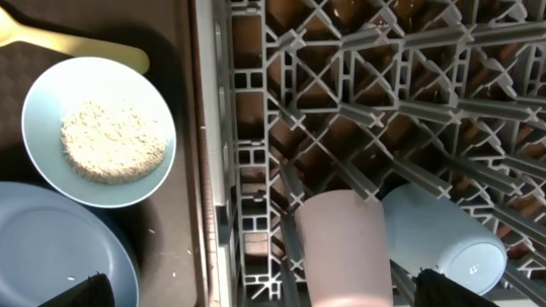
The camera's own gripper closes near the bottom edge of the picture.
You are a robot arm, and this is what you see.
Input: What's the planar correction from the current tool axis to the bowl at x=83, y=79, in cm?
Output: Move 14.0cm left and 3.7cm up.
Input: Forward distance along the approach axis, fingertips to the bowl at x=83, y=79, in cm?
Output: Looks like 19.8cm.
